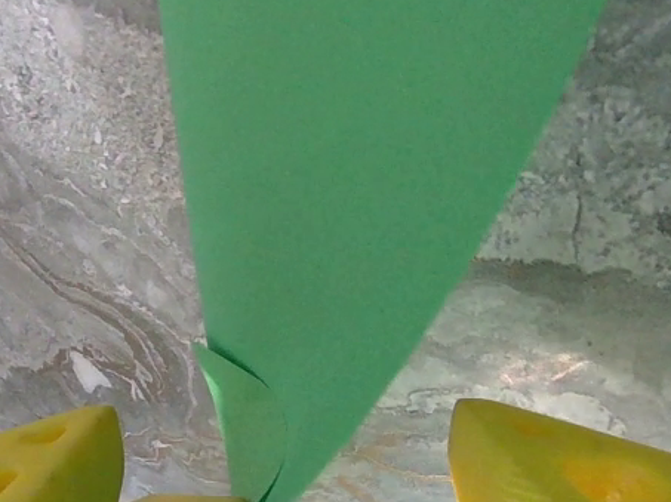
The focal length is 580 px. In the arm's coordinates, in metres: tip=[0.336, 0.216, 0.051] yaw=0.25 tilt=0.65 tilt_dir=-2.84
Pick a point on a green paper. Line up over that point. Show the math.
Green paper: at (382, 123)
Where the gripper would land: (385, 325)
Error right in the picture ~ -0.004 m
Error up in the picture ~ 0.042 m
Picture right, in the arm's axes = (cos(yaw), sin(yaw)) = (cos(0.25), sin(0.25)) = (0.969, 0.247)
Picture up, in the arm's axes = (-sin(yaw), cos(yaw)) = (-0.247, 0.969)
Move = error right * picture right + error up * picture up = -0.004 * (0.969, 0.247) + 0.042 * (-0.247, 0.969) = (-0.014, 0.040) m
New position = tip + move = (0.336, 0.216) + (-0.014, 0.040) = (0.322, 0.256) m
Distance to move = sqrt((-0.014)**2 + 0.040**2) = 0.042 m
Lined up already (within 0.02 m)? 0.042 >= 0.02, so no
